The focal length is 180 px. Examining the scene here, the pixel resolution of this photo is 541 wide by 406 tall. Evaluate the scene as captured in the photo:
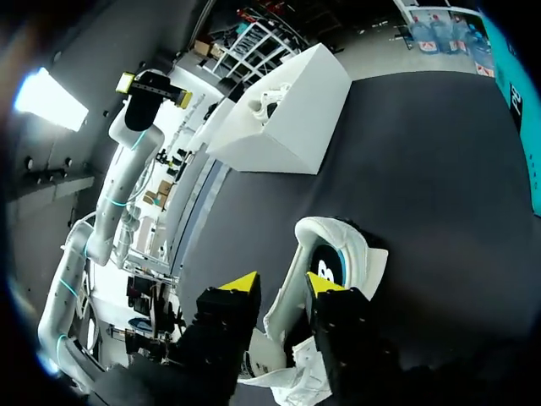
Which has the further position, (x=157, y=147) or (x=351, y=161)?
(x=157, y=147)

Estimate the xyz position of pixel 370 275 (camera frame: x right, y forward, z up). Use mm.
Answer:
(96, 168, -74)

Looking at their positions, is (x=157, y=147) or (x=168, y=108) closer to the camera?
(x=157, y=147)

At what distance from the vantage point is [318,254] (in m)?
0.19

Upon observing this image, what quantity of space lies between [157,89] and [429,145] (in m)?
0.45

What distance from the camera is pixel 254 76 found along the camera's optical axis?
348.0cm

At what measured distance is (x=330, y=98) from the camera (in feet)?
1.05

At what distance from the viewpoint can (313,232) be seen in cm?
16.8

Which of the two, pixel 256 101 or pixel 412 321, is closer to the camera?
pixel 412 321

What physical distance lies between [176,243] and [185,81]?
450.2 cm

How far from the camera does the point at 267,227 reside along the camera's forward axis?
1.251 feet

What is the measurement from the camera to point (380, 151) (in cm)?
24.9

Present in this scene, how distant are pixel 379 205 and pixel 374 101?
0.23m

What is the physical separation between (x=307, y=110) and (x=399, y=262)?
0.929ft

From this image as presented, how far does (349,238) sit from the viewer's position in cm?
15.6

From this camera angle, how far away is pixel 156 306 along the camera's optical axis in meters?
1.32

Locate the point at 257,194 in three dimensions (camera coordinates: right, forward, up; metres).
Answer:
(-0.068, 0.466, 0.037)
